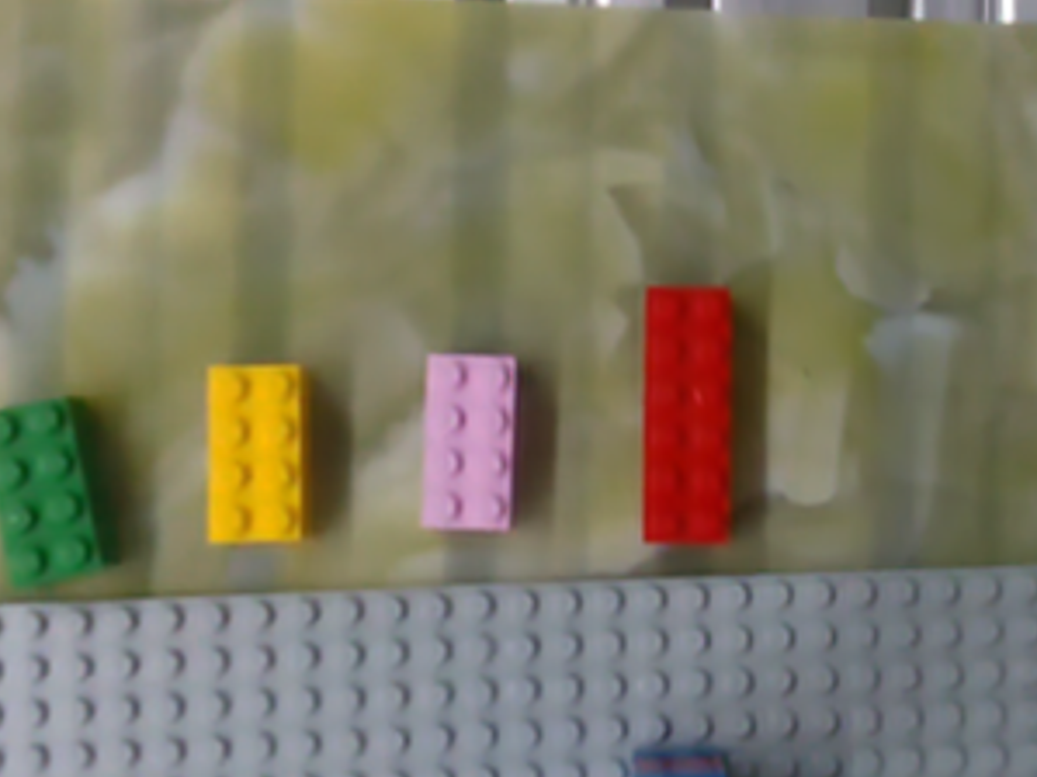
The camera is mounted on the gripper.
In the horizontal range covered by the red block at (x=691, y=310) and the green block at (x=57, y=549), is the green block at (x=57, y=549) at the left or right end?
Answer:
left
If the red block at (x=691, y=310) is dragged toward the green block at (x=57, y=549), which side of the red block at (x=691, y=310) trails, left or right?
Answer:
right
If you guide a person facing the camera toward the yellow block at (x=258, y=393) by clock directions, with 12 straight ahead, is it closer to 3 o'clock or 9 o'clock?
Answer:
3 o'clock
